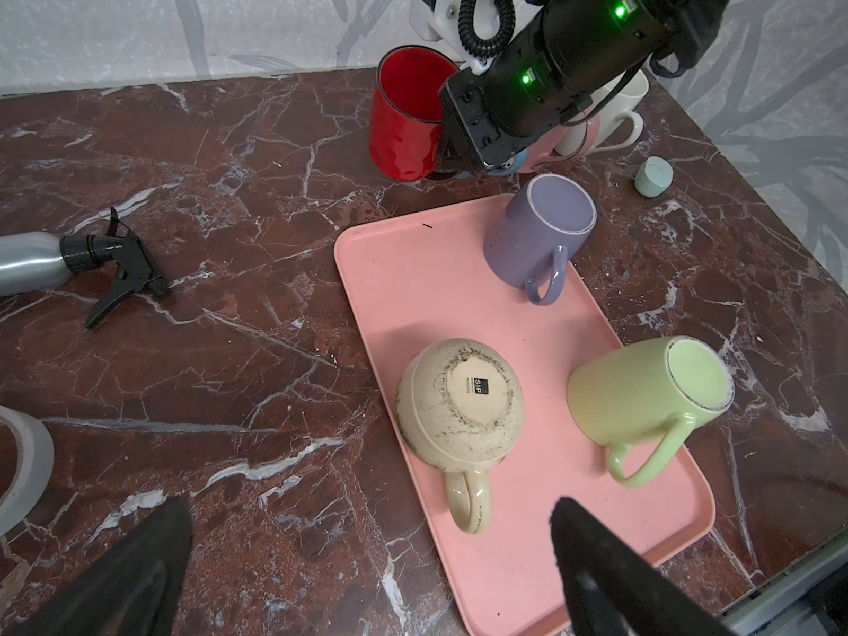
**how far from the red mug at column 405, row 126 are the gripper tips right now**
approximately 32.4 cm

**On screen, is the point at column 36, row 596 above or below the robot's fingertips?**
below

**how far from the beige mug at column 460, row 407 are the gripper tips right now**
approximately 17.0 cm

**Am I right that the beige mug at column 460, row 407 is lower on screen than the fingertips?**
no

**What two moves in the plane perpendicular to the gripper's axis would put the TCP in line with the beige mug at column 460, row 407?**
right: 6.3 cm, then down: 7.9 cm

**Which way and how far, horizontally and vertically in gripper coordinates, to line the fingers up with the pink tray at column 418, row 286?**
right: 5.3 cm, then down: 6.1 cm

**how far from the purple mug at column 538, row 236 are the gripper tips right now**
approximately 32.8 cm

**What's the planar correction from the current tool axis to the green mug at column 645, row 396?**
right: 22.1 cm, then down: 9.5 cm

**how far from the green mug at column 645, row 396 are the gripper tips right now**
approximately 29.2 cm

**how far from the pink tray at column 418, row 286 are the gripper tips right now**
approximately 31.5 cm

